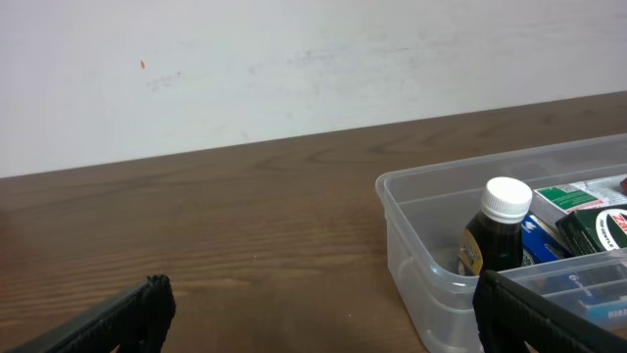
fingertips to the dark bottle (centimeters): 19
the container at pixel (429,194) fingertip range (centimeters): 23
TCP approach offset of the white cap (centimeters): 11
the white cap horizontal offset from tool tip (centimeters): right: 13
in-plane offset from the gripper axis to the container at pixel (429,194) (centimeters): right: 11 and down: 7
